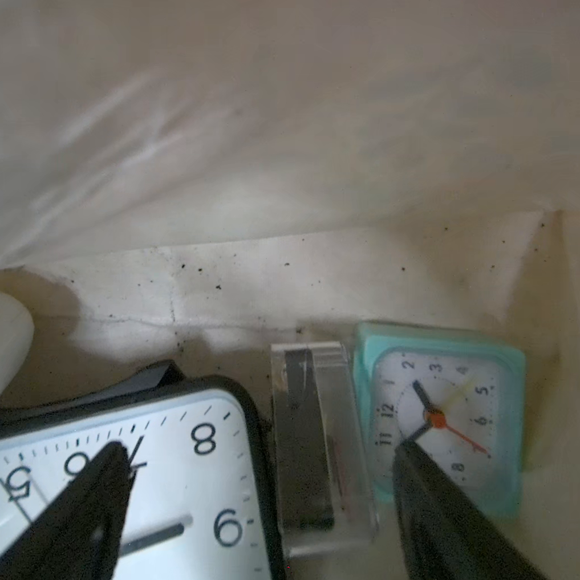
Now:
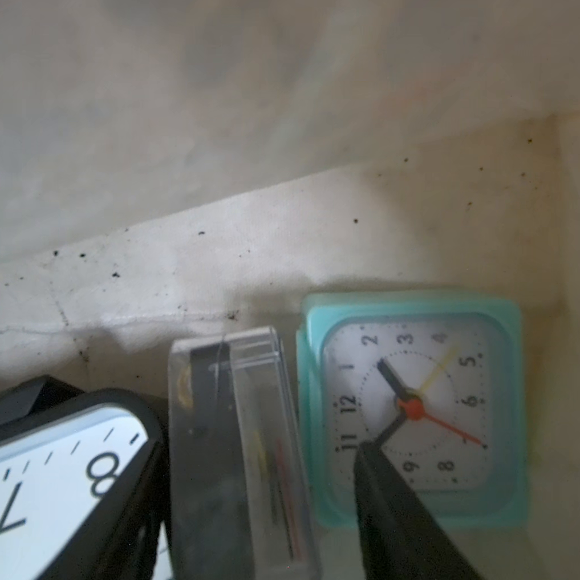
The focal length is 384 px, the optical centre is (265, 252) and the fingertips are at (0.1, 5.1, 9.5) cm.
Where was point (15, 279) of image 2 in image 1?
[147, 281]
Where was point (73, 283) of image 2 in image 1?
[187, 289]
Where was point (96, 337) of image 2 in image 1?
[192, 334]
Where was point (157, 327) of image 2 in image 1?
[239, 332]
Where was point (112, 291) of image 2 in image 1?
[213, 299]
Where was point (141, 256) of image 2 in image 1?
[239, 275]
